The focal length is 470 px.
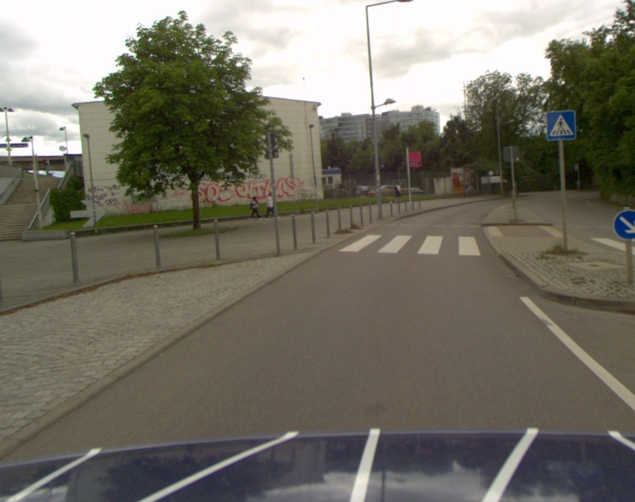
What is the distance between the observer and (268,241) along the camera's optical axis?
1715 centimetres

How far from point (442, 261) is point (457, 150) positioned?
6127 cm

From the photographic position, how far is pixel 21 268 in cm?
1740

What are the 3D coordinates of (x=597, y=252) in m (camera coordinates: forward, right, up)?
(11.38, 7.31, -0.07)

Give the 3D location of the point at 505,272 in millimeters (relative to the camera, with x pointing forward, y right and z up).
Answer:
(9129, 3850, -444)

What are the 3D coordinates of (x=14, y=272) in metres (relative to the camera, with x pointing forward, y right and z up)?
(16.09, -9.29, -0.55)

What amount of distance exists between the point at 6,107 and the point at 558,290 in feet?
155

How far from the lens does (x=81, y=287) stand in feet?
32.8

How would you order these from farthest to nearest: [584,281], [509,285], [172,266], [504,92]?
1. [504,92]
2. [172,266]
3. [509,285]
4. [584,281]

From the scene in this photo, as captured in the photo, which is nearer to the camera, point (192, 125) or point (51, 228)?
point (192, 125)

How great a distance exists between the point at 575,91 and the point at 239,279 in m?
35.8

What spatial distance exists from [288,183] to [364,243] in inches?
1070

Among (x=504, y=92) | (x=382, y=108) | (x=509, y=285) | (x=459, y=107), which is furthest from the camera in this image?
(x=459, y=107)

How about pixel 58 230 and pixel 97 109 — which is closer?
pixel 58 230

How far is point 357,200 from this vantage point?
3886cm

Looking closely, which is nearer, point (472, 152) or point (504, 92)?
point (504, 92)

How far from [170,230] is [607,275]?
2554 cm

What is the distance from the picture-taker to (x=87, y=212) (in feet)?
106

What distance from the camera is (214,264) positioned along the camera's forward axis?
38.4ft

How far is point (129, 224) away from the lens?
3166 centimetres

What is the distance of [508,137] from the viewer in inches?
1880

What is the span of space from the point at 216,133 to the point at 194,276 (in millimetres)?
17120

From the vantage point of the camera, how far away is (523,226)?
58.0 ft
